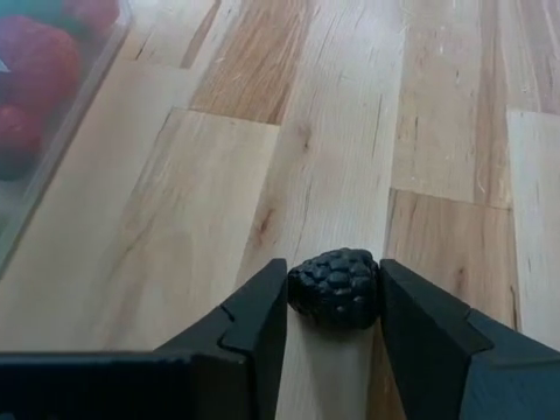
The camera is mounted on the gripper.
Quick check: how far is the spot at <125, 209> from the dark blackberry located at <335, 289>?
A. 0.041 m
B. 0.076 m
B
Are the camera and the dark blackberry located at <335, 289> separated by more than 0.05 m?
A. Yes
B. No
A
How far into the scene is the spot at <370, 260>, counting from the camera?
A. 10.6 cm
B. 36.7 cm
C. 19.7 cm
A
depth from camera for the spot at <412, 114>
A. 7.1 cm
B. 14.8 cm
B
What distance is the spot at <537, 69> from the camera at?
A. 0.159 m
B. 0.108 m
A
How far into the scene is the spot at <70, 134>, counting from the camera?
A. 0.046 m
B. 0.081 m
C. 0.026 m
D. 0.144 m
D
